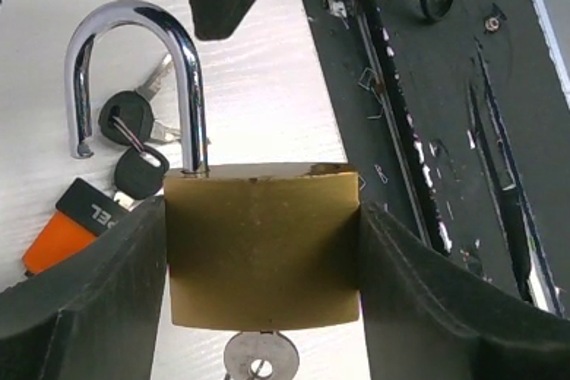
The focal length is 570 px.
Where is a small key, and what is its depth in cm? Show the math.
Location: (136, 179)
Edge pixels: (129, 196), (153, 148)
Apparent span = sqrt((153 - 129)^2 + (196 - 148)^2) = 54 px
Real span: about 2.4 cm
Distance from the camera = focal length * real span / apparent span = 570 * 2.4 / 54 = 25.3 cm
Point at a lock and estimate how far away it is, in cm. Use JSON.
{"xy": [260, 234], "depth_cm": 13.6}
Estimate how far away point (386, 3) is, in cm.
33.3
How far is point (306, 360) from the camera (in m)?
0.28
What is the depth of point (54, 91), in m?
0.26
